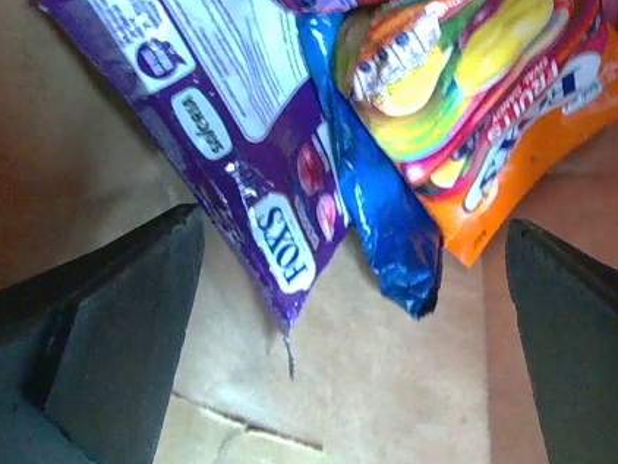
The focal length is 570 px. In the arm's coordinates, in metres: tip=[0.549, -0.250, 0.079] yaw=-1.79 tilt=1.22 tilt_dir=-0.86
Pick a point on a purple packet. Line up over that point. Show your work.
Purple packet: pixel (196, 49)
Where the gripper would land: (250, 212)
Error right in the image ≈ -0.022 m
Error up in the image ≈ 0.044 m
Image right, in the arm's axes = (cos(yaw), sin(yaw)) = (cos(-1.79), sin(-1.79)) = (-0.217, -0.976)
Image up, in the arm's axes = (-sin(yaw), cos(yaw)) = (0.976, -0.217)
Move = error right × image right + error up × image up = -0.022 × (-0.217, -0.976) + 0.044 × (0.976, -0.217) = (0.048, 0.012) m
Goal = tip + move = (0.549, -0.250) + (0.048, 0.012) = (0.597, -0.238) m
Length of the move = √(0.048² + 0.012²) = 0.049 m
Lined up before moving (within 0.02 m)? 0.049 ≥ 0.02, so no
